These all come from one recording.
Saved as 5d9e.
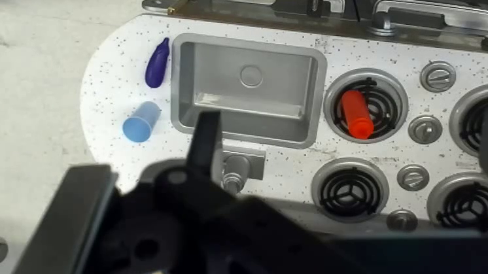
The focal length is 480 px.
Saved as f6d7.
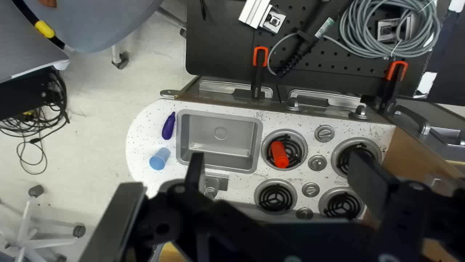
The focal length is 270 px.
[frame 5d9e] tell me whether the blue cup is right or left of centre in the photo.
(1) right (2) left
(2)
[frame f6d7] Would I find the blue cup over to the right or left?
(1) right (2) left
(2)
